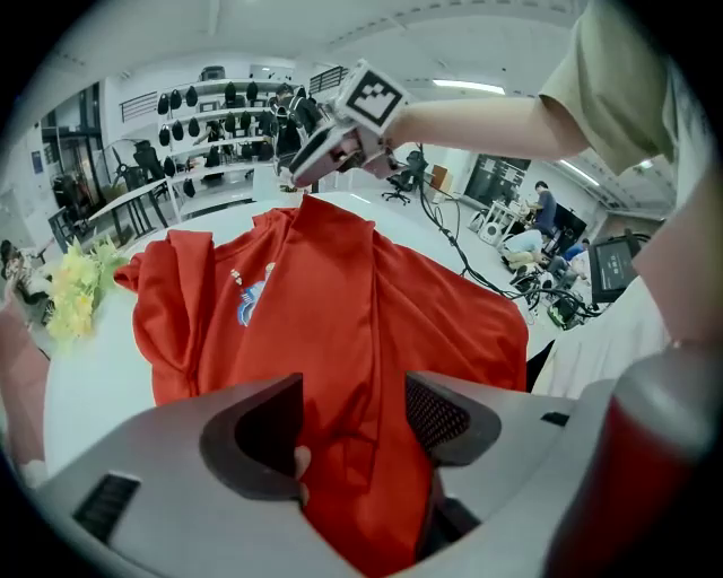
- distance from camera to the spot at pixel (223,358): 12 centimetres
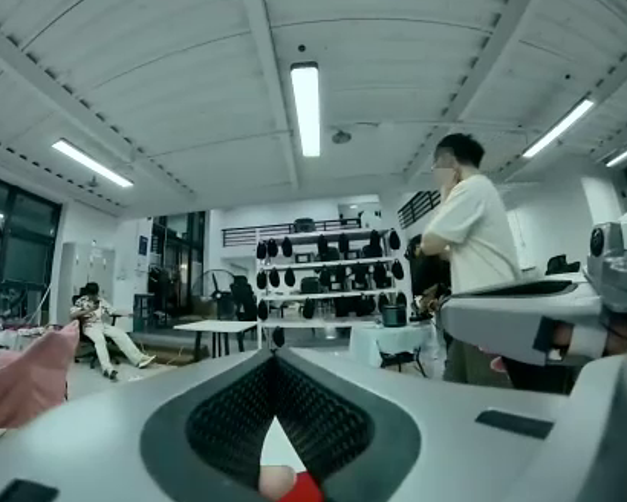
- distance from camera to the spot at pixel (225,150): 266 centimetres
